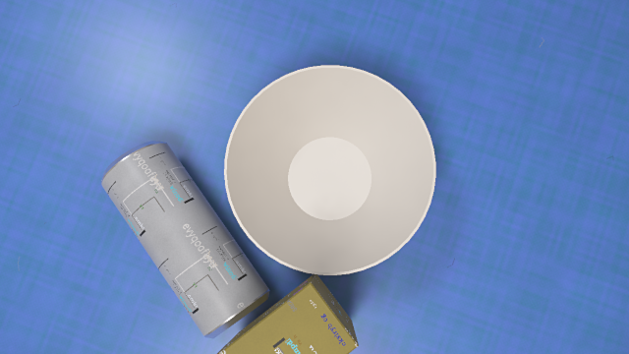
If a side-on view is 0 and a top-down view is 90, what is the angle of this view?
83°.
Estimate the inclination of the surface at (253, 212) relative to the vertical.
30°.
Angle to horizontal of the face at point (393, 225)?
60°.
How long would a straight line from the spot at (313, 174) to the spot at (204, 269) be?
108mm.
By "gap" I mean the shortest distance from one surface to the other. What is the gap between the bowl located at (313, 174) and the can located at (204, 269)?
25mm.
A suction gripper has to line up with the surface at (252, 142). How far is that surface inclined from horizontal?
60°.
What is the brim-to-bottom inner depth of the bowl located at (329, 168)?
60mm.
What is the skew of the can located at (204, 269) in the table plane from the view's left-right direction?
54°.
